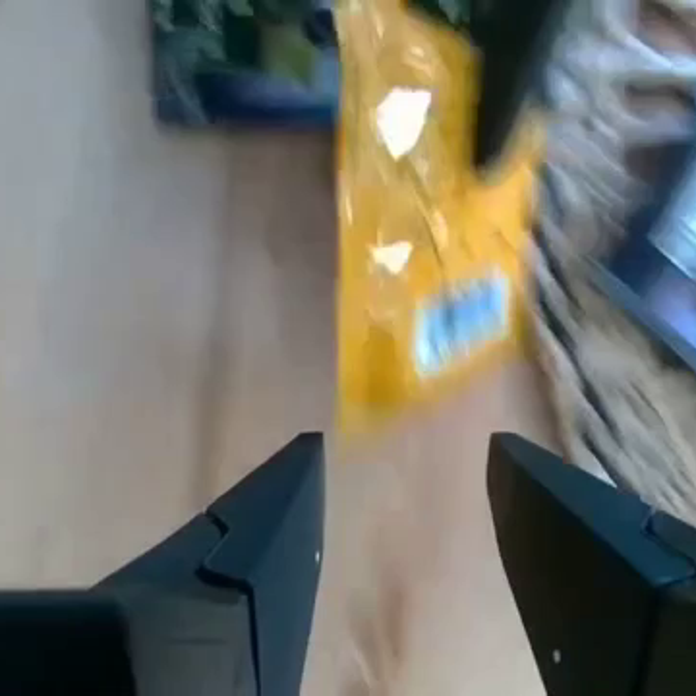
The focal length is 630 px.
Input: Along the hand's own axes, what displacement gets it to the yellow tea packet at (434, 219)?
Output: 0.2 centimeters right, 3.9 centimeters up and 1.3 centimeters forward
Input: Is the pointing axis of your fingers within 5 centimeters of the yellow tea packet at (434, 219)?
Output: yes
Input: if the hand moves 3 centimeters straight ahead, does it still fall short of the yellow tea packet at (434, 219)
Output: no
